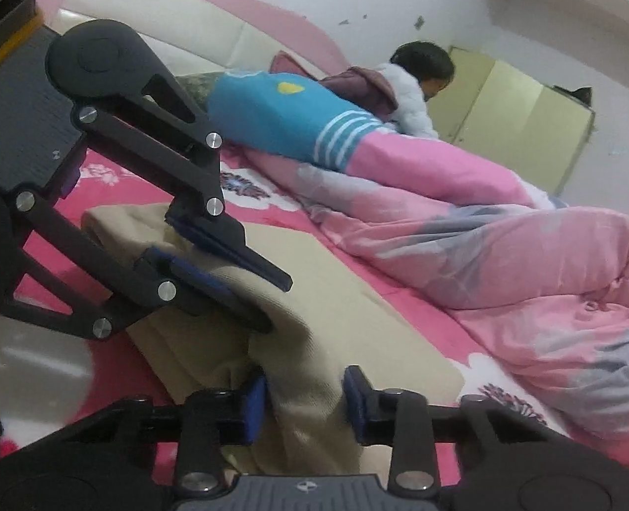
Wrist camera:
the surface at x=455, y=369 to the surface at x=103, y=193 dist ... 0.383 meters
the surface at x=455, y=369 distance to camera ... 0.298 meters
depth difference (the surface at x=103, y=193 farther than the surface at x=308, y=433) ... 0.223 meters
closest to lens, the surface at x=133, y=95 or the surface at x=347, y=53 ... the surface at x=133, y=95
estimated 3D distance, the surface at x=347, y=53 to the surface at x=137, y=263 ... 1.745 meters
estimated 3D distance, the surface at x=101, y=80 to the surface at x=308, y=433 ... 0.153 meters
